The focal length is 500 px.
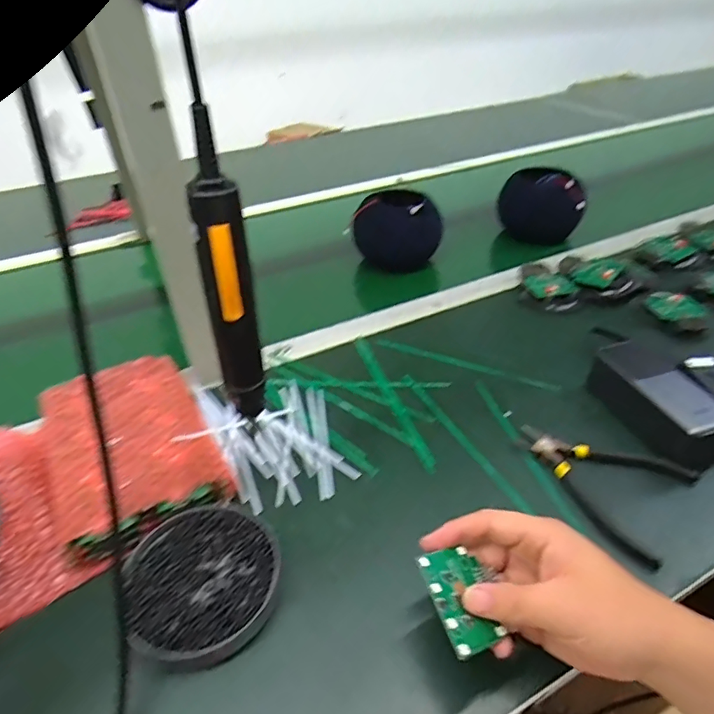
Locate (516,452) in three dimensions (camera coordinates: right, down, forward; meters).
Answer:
(0.151, 0.090, 0.477)

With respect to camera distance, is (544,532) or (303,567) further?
(303,567)

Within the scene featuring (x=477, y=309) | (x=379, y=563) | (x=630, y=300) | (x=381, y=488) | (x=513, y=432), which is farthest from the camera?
(x=477, y=309)

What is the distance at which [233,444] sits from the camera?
491mm

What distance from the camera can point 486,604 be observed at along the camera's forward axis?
1.008 ft

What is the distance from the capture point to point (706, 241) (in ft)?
2.495

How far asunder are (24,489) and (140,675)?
0.670ft

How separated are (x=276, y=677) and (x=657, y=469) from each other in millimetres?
362

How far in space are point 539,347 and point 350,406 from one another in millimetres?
328

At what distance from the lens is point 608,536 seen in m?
0.404

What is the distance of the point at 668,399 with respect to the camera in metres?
0.462

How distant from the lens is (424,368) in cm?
57.4

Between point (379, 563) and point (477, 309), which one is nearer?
point (379, 563)

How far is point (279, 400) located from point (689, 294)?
55.5cm

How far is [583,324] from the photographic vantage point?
659 millimetres

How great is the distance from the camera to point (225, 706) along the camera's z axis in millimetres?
322

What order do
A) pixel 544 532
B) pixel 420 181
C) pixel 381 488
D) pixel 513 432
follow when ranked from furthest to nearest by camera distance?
pixel 420 181
pixel 513 432
pixel 381 488
pixel 544 532

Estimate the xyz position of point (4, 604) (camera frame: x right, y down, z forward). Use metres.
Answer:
(-0.261, 0.183, 0.373)

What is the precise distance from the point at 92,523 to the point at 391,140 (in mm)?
1709

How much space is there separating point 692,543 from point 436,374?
275 mm

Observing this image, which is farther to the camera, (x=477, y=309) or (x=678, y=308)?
(x=477, y=309)

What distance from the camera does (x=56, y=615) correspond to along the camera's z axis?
1.301 feet

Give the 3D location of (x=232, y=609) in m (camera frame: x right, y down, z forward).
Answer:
(-0.088, 0.178, 0.355)
